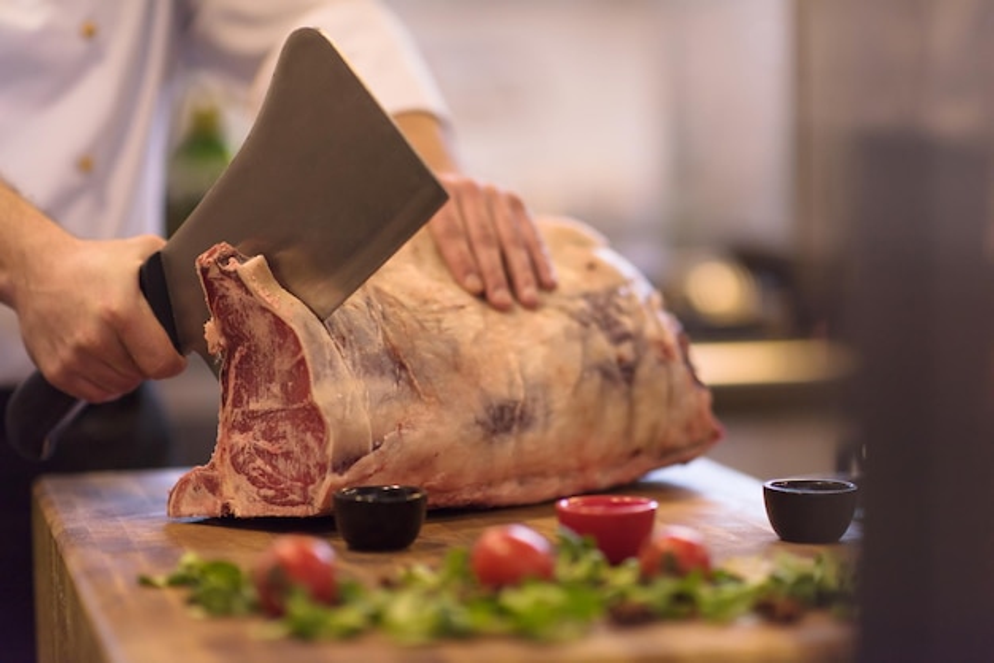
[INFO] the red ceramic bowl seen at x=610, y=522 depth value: 1.45 m
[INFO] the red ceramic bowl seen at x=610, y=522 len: 0.07 m
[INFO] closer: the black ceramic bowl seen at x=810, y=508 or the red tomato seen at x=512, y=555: The red tomato
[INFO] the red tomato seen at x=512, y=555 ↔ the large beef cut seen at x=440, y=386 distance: 0.40 m
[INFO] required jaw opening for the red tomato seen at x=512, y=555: 0.05 m
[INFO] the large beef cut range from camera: 1.70 m
